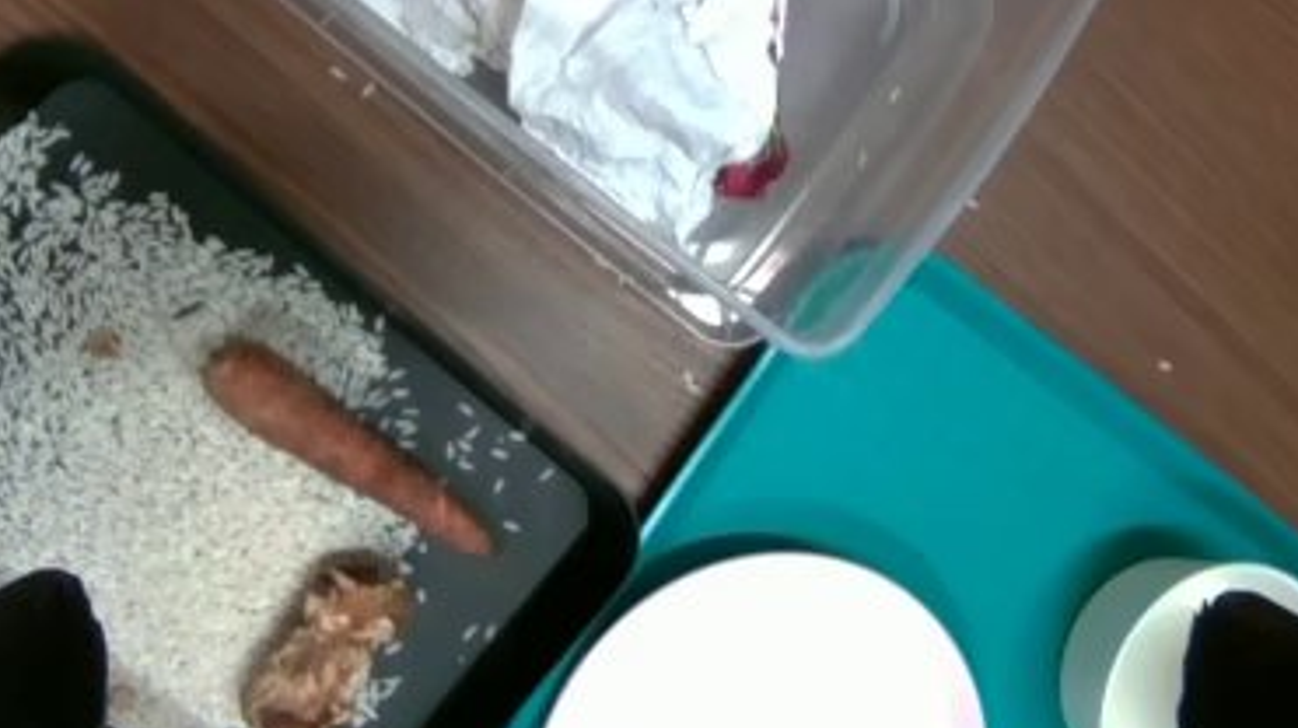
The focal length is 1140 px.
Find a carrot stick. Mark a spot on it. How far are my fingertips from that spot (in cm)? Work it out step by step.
Where the fingertips would meet: at (638, 638), depth ≈ 9.5 cm
Carrot stick: at (267, 393), depth ≈ 38.4 cm
Ahead = object depth - fingertip depth = 38.4 - 9.5 = 28.9 cm
Right of the fingertips ≈ -12.8 cm
Down from the fingertips ≈ 2.0 cm
Total distance = √(ahead² + right² + down²) = √(28.9² + (-12.8)² + 2.0²) = 31.7 cm
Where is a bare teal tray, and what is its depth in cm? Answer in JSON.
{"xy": [942, 456], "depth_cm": 47.3}
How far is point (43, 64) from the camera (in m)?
0.386
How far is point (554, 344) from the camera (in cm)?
43.4
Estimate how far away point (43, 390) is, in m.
0.387
